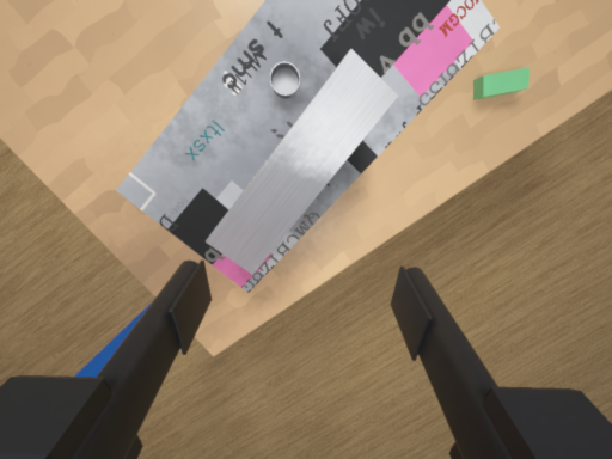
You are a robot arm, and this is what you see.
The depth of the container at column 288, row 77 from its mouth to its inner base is 13 mm.
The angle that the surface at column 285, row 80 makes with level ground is 0 deg.
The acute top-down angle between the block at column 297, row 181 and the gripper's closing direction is 53 deg.
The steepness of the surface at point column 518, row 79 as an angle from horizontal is 0 deg.
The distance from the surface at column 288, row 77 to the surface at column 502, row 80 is 260 mm.
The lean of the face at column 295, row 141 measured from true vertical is 90 deg.
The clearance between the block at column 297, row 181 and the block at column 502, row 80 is 148 mm.
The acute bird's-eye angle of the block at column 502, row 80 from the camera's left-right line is 10 deg.
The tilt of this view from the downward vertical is 14 deg.
